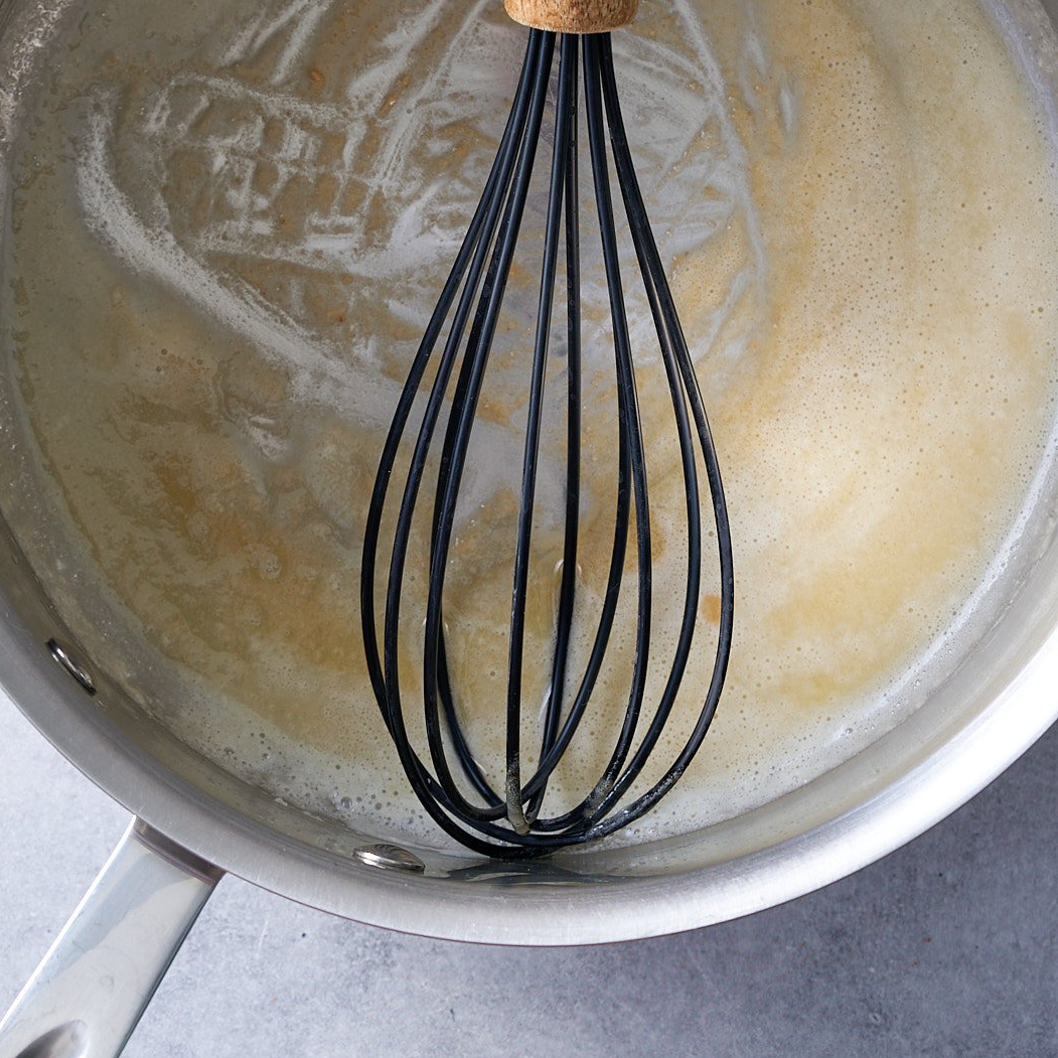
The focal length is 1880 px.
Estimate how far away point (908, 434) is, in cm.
34.7
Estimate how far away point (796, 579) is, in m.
0.346
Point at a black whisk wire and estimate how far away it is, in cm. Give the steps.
Position in the image: (456, 400)
Edge pixels: (521, 856), (565, 38)
Apparent size = sqrt((565 - 521)^2 + (856 - 38)^2) = 819 px
True size: about 14.0 cm
Depth = focal length * true size / apparent size = 1880 * 14.0 / 819 = 32.1 cm
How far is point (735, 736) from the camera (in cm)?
34.0
